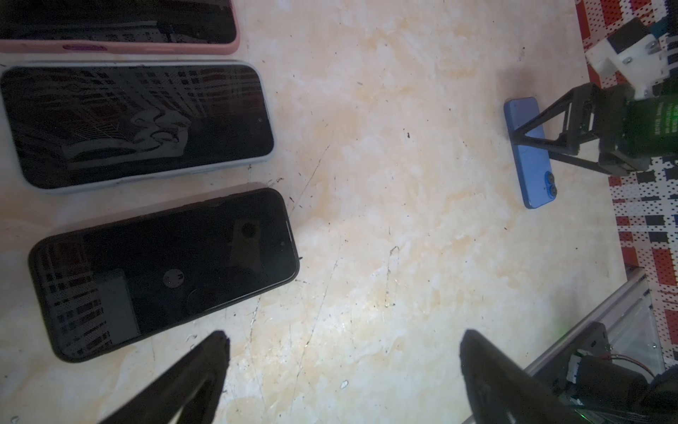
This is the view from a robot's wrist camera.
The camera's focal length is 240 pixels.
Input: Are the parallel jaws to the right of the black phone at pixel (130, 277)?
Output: Yes.
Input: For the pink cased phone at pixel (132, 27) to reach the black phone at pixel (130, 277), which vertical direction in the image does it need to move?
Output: Down.
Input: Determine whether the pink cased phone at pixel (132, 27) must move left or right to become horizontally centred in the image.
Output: Right.
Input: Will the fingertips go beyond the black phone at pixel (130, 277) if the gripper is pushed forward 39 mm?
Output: No.
